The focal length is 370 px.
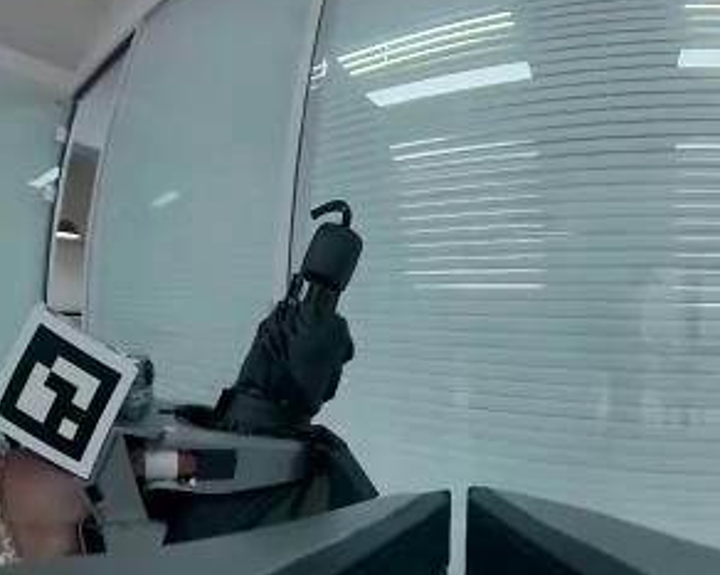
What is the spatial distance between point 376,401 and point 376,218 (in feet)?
1.141

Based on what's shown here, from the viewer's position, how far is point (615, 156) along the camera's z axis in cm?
47.1

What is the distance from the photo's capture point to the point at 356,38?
0.810 m

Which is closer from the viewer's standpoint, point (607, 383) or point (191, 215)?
point (607, 383)

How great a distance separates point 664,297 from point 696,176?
0.642 feet

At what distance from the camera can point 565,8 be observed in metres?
0.532

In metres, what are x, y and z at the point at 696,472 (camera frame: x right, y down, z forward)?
(0.473, 0.272, 0.355)

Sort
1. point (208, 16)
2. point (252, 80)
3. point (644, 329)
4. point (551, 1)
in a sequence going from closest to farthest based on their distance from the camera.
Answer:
point (644, 329), point (551, 1), point (252, 80), point (208, 16)

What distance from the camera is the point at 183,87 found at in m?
1.295

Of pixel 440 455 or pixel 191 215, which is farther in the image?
pixel 191 215

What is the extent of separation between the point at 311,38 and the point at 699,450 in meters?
1.197

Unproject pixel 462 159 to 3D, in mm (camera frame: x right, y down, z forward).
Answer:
(172, -230, 626)

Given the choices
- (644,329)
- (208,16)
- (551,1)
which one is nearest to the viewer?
(644,329)

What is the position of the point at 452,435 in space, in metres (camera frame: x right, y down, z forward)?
(0.150, 0.255, 0.596)

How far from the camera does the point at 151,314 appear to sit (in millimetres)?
1247

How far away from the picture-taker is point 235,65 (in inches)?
43.28

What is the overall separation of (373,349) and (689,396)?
0.543 metres

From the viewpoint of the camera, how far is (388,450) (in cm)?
66.9

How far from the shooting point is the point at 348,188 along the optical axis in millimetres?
768

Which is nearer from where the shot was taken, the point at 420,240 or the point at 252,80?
the point at 420,240

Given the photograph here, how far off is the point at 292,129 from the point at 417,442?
0.748m

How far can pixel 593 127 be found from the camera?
0.495m

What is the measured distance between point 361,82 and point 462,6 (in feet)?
0.873
